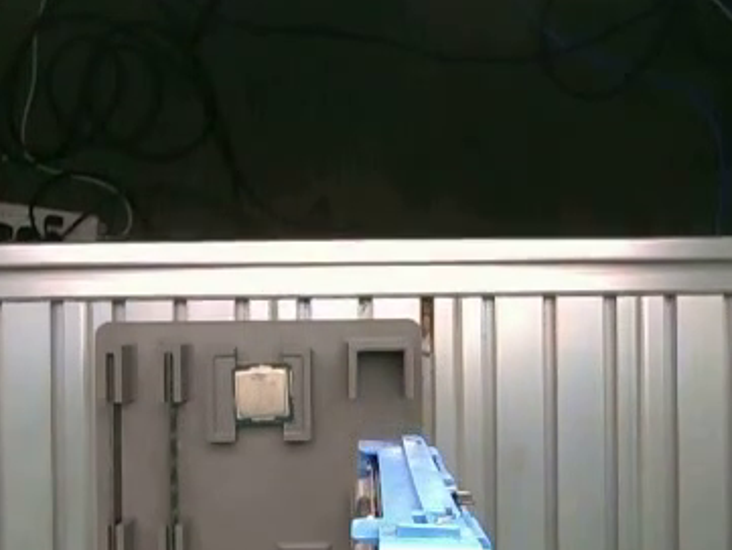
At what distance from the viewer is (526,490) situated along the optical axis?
51.5cm

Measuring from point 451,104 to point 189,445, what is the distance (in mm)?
998

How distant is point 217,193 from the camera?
1.36 metres

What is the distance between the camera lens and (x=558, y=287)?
0.53 m

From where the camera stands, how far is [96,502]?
1.653ft

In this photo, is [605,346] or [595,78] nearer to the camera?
[605,346]

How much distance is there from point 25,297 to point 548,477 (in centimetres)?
35.9

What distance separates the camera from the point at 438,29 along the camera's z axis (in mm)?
1389

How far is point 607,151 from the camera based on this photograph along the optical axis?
1.39 meters

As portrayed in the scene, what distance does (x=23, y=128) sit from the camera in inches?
53.86

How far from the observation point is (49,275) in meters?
0.52

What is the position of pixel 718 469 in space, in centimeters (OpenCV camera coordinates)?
(23.2, 12.8, 51.9)

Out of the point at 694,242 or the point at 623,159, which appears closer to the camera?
the point at 694,242

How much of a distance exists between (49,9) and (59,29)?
3.9 cm

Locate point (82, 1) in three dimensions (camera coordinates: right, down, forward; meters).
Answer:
(-0.481, -0.463, 1.383)

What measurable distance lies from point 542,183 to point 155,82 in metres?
0.68

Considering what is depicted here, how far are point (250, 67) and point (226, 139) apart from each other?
0.417 feet

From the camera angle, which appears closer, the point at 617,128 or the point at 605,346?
the point at 605,346

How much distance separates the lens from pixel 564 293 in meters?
0.53

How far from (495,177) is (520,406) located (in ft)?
2.96

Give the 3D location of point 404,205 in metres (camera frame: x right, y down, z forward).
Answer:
(0.065, -0.115, 1.369)
